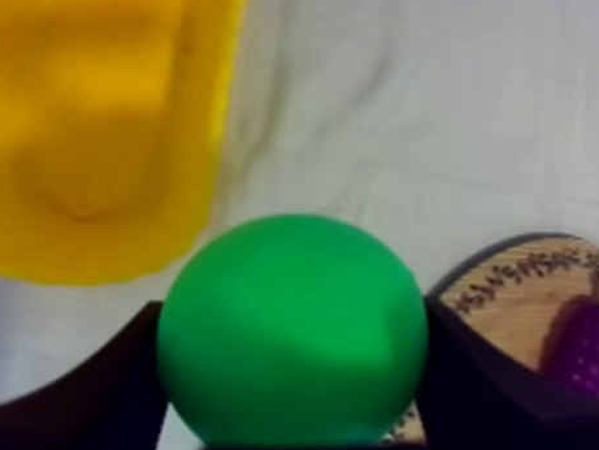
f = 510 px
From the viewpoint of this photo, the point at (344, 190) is fifteen inches away.
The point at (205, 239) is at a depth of fourteen inches.
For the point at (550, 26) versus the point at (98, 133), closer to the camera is the point at (98, 133).
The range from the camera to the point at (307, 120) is fifteen inches.
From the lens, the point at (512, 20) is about fifteen inches away.
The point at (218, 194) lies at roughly fourteen inches from the camera.
